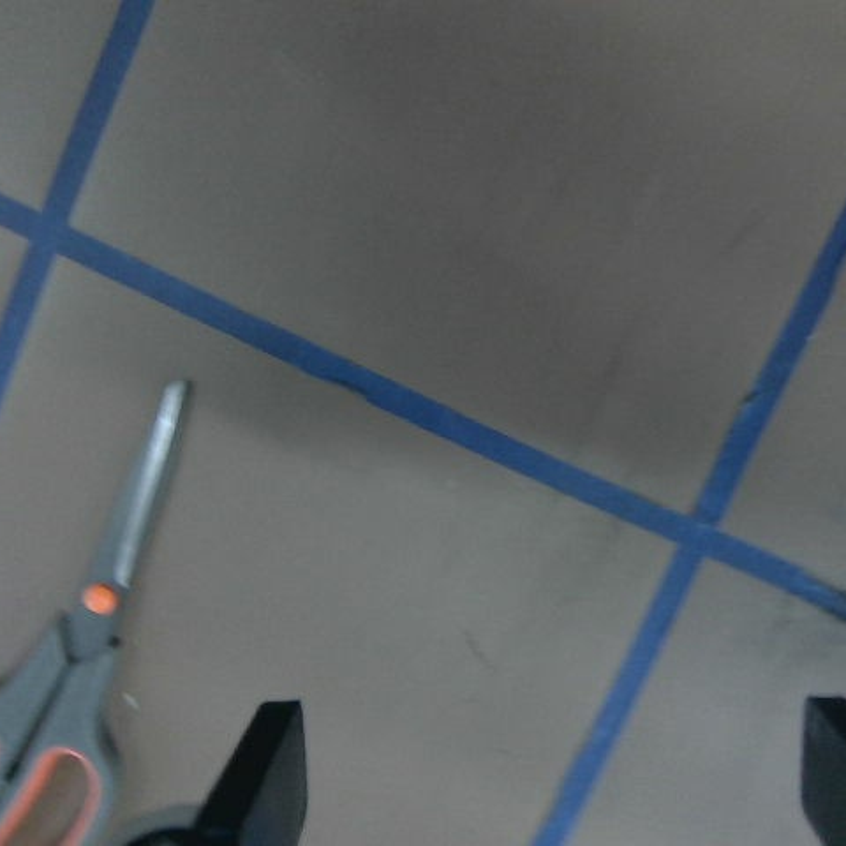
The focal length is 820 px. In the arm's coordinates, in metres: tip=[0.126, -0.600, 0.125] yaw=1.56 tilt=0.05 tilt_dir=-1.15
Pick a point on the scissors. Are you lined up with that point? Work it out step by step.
Scissors: pixel (39, 723)
Spot straight below the gripper: (535, 547)
Offset right in the image ≈ -0.175 m
Offset up in the image ≈ -0.063 m
Image right, in the arm's axes = (cos(yaw), sin(yaw)) = (cos(1.56), sin(1.56)) = (0.011, 1.000)
Image up, in the arm's axes = (-sin(yaw), cos(yaw)) = (-1.000, 0.011)
Move = offset right * image right + offset up * image up = -0.175 * (0.011, 1.000) + (-0.063) * (-1.000, 0.011) = (0.061, -0.176) m
New position = tip + move = (0.126, -0.600) + (0.061, -0.176) = (0.187, -0.776) m
Distance to move = sqrt(0.061^2 + (-0.176)^2) = 0.186 m
Lined up (within 0.02 m)? 0.186 >= 0.02, so no
